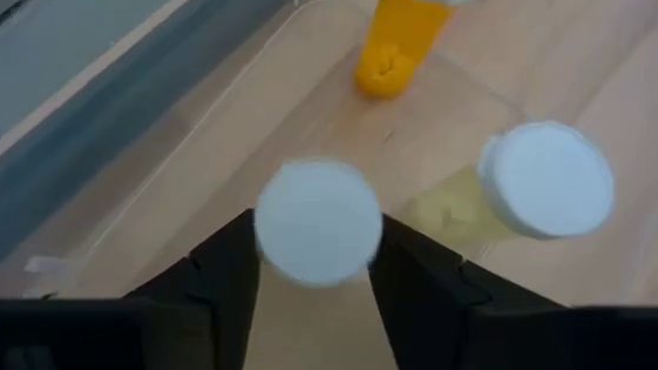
**Question:** How close are the fingertips to the small bottle at <534, 193>, distance-wise? No need to be exact.
**Answer:** It's 54 mm.

**Question:** Please say whether the white cap at <544, 172> lies to the right of the robot's hand.
**Answer:** Yes.

**Question:** As viewed from the wrist camera, by how much is the white cap at <544, 172> above or below the gripper's line? No need to be exact.
**Answer:** Shift 29 mm up to line up.

